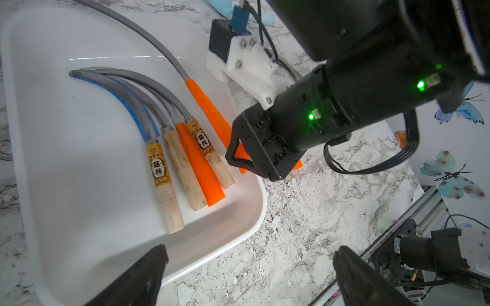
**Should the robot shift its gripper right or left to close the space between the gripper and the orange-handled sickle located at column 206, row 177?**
left

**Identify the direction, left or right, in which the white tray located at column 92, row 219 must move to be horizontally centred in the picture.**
right

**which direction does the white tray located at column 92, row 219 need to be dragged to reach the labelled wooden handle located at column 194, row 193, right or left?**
right

